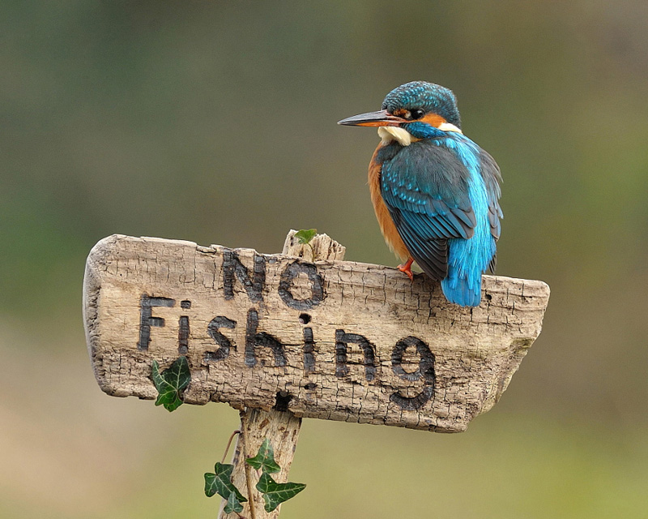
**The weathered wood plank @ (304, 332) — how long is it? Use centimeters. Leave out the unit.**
24.9

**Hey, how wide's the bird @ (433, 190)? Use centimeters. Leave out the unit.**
8.6

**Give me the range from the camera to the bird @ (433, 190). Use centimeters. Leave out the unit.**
68.2

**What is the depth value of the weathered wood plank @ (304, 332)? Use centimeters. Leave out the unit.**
59.5

